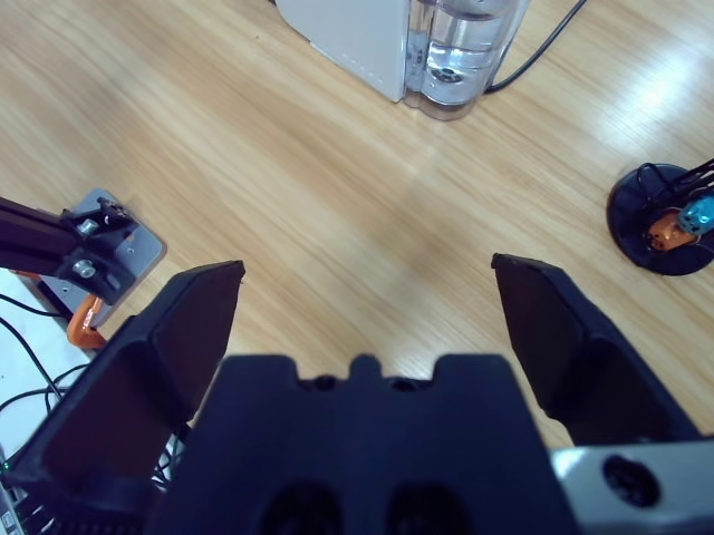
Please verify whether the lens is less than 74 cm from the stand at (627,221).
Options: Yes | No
Yes
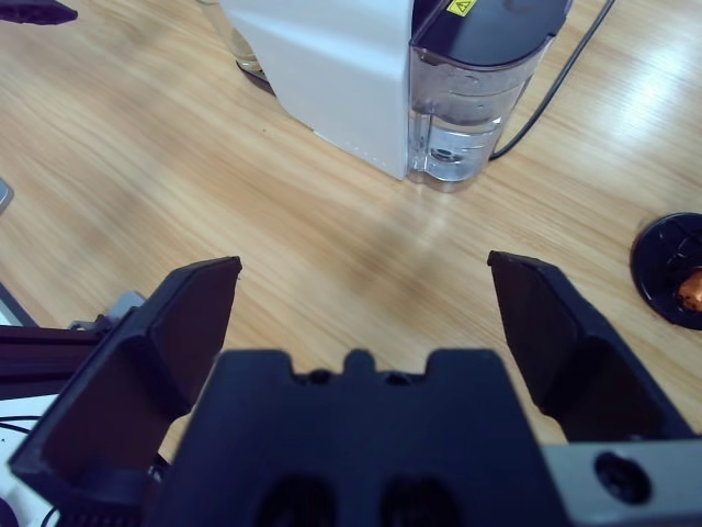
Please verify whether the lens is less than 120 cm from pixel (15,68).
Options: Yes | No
Yes
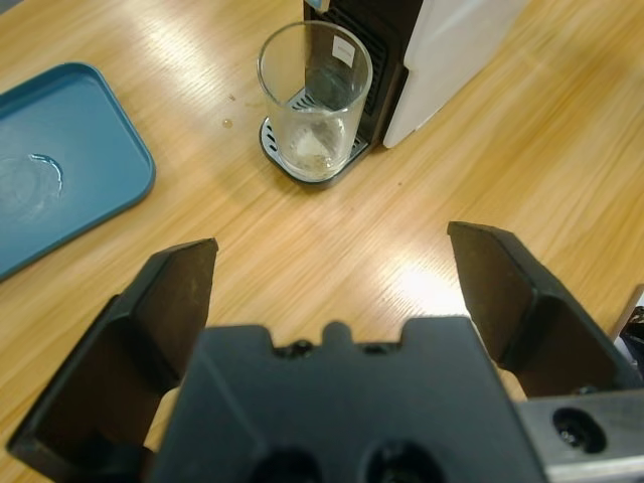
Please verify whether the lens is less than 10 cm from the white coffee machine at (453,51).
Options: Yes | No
No
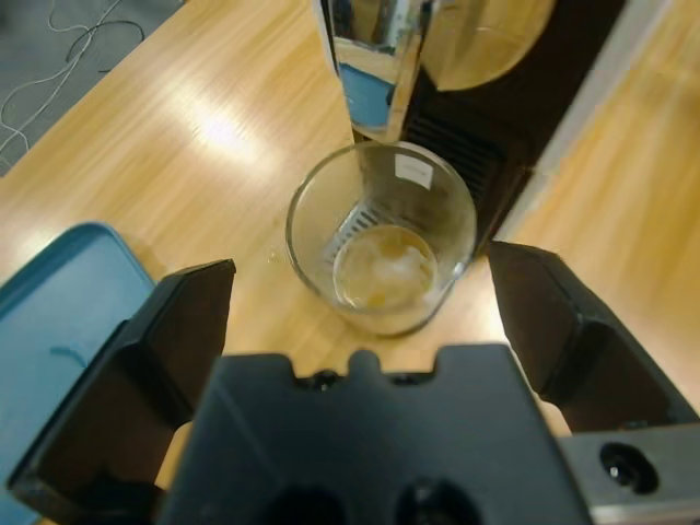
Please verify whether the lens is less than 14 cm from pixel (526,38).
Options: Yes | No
Yes
